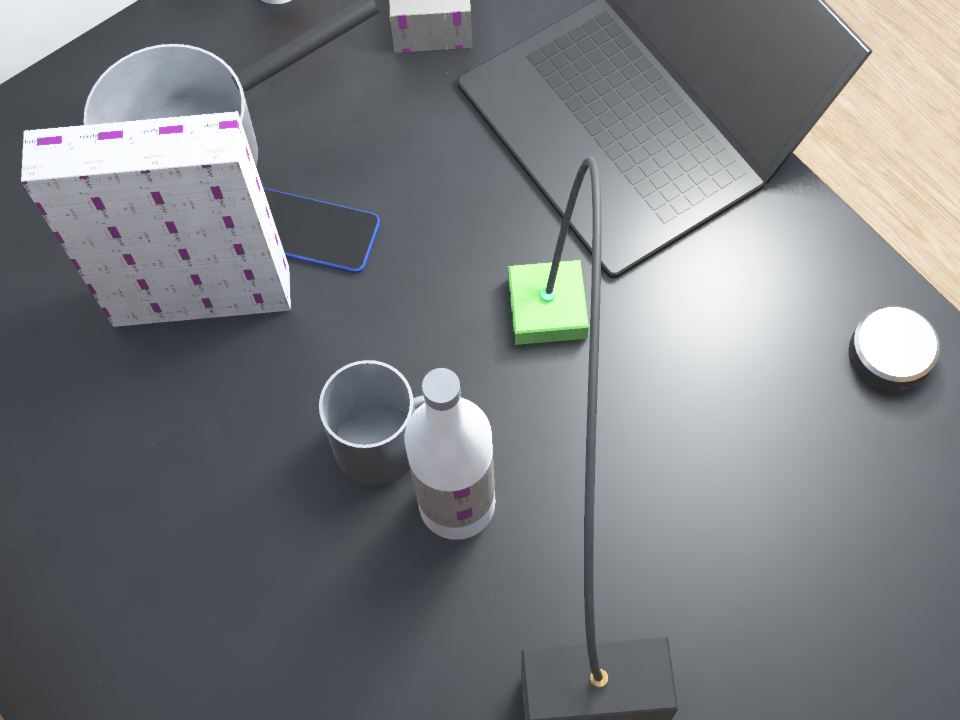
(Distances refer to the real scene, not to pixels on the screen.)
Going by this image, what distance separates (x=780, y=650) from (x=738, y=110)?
1.896 ft

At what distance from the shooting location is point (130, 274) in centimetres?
135.1

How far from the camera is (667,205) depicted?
1479 millimetres

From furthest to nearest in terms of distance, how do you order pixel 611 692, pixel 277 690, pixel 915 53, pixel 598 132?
pixel 915 53 > pixel 598 132 > pixel 277 690 > pixel 611 692

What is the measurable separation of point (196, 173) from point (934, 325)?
765mm

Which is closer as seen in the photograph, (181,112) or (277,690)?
(277,690)

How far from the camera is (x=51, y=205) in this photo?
122.3cm

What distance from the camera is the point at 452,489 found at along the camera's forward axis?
1207 millimetres

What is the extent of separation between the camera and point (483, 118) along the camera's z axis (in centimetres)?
154.1

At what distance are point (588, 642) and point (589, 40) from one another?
74.9cm

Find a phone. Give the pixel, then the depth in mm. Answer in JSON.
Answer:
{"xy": [323, 231], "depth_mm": 1483}

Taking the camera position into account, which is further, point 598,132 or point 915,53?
point 915,53

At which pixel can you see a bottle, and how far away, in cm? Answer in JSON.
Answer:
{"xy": [451, 459], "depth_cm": 116.3}

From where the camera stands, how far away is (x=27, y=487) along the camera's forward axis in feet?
4.536

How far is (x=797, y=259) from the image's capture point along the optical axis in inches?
57.60

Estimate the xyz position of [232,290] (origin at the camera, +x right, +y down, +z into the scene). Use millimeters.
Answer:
(-252, -71, 1401)

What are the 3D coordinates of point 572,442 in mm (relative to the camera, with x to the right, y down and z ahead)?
(93, 83, 1386)

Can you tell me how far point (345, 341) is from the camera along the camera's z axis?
56.63 inches

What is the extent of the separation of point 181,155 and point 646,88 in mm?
582
